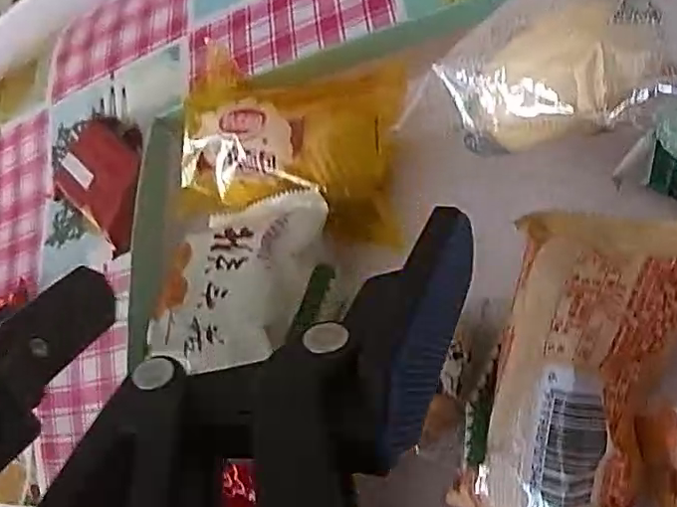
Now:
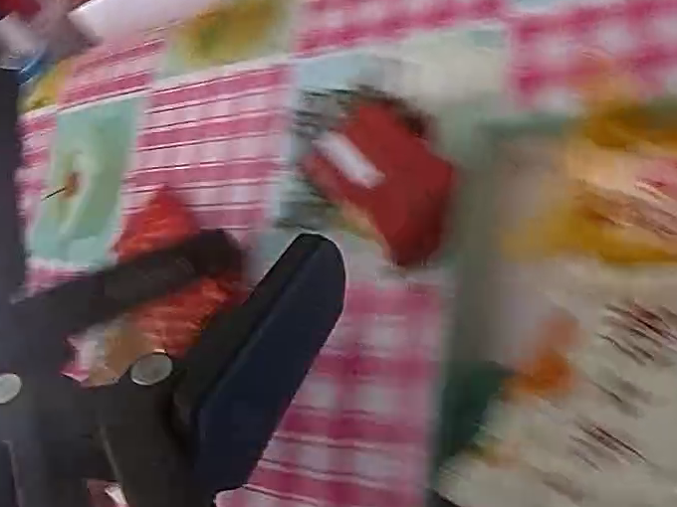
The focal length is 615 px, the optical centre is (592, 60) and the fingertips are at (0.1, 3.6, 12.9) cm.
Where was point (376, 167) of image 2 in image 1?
[92, 174]
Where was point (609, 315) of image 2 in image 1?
[216, 242]
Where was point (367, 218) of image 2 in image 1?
[92, 217]
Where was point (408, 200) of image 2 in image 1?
[118, 195]
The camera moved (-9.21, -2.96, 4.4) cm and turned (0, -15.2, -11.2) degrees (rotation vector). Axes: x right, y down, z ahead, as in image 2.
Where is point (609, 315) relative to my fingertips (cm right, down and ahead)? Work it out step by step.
In image 1: (216, 242)
Lens distortion: too large to triangulate
Estimated depth ≈ 15.4 cm
Right of the camera ≈ 0.4 cm
Down from the camera ≈ 6.8 cm
Offset = (right, down, depth) - fingertips = (0.4, 6.8, 15.4) - (0.1, 3.6, 12.9) = (0.3, 3.2, 2.5) cm
Would closing now pinch that exact spot? no
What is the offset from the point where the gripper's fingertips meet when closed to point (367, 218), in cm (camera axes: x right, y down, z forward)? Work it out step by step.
In image 1: (92, 217)
Lens distortion: large, but it mostly cancels out here
Corrected for the turn = (92, 217) rotated by (0, 15.2, 11.2) degrees = (302, 122)
Parallax in y = 122 - 218 = -96 px
Pixels from centre = 122 - 60 = 62 px
Depth = (focal length × move down - pixels from centre × move ahead) / parallax = (615 × (-2.96) - 62 × 4.4) / (-96) = (-1820.4 - 272.8) / (-96) = -2093.2 / (-96) = 21.8 cm
Right of the camera ≈ -8.6 cm
Down from the camera ≈ 6.0 cm
Offset = (right, down, depth) - fingertips = (-8.6, 6.0, 21.8) - (0.1, 3.6, 12.9) = (-8.7, 2.4, 8.9) cm
Would closing now pinch that exact spot? no
